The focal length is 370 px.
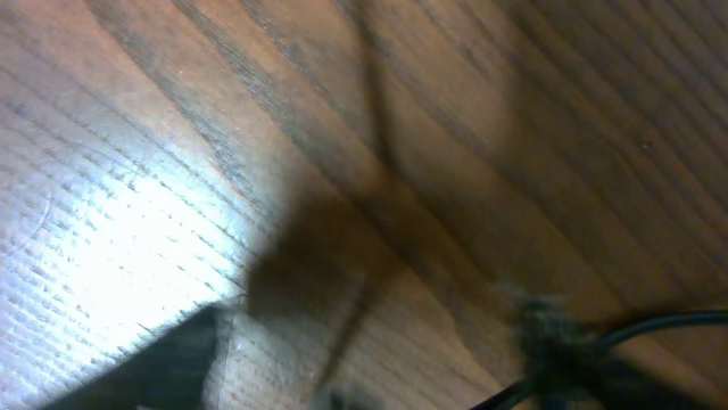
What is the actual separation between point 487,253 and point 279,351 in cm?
6.9

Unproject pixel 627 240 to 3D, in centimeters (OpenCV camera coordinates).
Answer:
(8.2, 1.1, 11.2)

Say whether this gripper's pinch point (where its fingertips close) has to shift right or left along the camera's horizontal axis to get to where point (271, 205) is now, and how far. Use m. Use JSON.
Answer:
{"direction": "left", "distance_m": 0.025}

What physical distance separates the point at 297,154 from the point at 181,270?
4.6 cm

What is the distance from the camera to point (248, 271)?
10.5 centimetres

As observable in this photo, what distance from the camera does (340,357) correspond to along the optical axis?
112mm

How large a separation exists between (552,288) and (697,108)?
0.219ft

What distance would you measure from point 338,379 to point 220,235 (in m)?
0.057

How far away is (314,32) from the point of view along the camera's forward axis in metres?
0.095

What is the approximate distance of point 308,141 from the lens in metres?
0.100

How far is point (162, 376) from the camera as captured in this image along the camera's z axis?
0.229 ft

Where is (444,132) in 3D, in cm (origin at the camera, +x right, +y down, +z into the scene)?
(2.3, -2.0, 10.2)

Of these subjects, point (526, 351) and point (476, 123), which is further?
point (476, 123)

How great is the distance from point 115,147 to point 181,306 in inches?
1.86

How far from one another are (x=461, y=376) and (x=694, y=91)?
0.357 feet

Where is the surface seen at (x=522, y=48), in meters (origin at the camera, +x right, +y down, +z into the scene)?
(0.044, -0.042, 0.100)

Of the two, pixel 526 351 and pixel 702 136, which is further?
pixel 702 136

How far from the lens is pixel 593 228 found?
0.111 metres

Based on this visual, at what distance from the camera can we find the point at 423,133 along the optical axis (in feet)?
0.334

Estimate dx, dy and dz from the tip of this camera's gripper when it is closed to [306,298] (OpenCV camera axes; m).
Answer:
(-0.016, -0.007, 0.013)

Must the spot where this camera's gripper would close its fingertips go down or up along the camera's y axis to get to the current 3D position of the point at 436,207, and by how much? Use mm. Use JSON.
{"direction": "up", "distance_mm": 34}

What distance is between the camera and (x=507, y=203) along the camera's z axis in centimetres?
10.7

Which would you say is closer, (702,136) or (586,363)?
(586,363)

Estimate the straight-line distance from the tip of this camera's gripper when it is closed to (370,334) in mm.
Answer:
18

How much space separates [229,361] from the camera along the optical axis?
110mm
